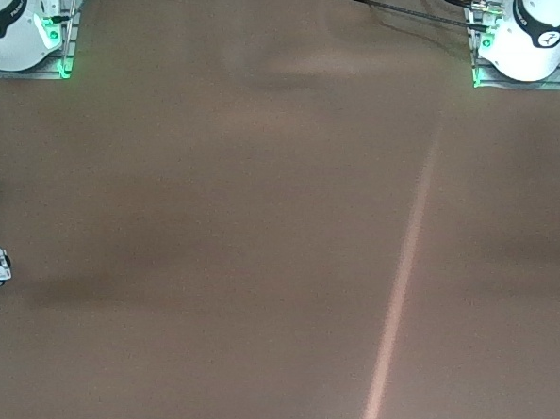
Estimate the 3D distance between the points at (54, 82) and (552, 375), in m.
1.096
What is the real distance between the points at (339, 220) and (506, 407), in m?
0.438
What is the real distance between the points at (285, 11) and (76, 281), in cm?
70.0
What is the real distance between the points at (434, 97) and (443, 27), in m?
0.174
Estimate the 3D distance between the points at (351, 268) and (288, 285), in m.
0.120
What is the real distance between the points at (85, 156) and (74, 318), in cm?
32.6
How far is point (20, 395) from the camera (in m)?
1.045
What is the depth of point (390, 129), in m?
1.208
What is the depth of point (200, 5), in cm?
129.0
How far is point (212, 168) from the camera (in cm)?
118.3
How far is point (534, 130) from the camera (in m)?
1.208
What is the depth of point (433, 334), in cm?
107.8
